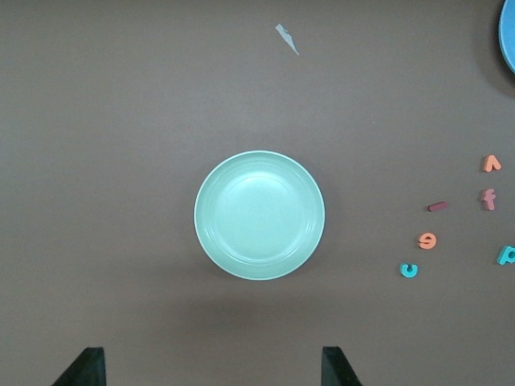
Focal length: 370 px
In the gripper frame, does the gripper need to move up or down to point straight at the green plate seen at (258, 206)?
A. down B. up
B
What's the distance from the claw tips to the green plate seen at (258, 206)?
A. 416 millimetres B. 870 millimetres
A
